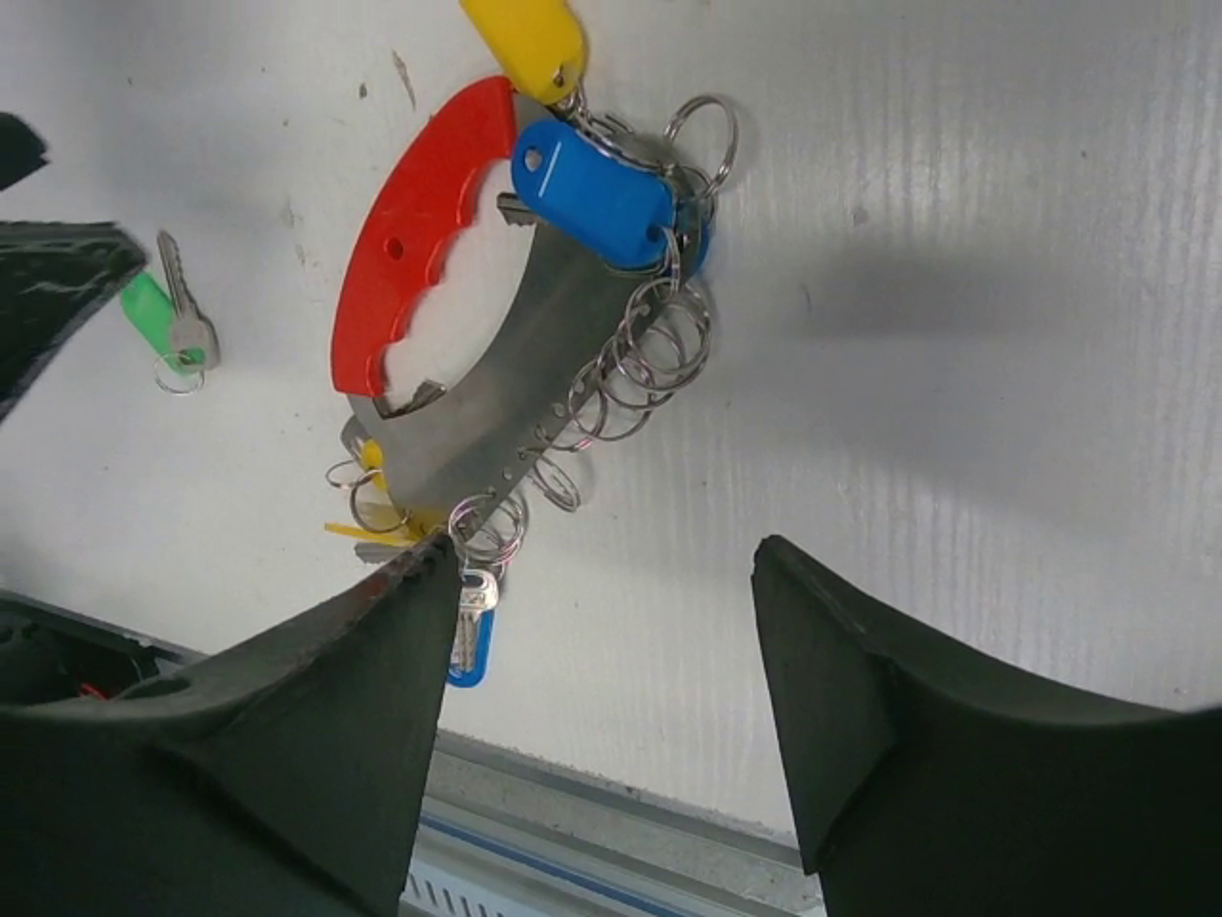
[INFO] the blue key at 613,205 grasp width: 2.0 cm
[INFO] nearest pick (the green key at 146,304, the blue key at 613,205): the blue key
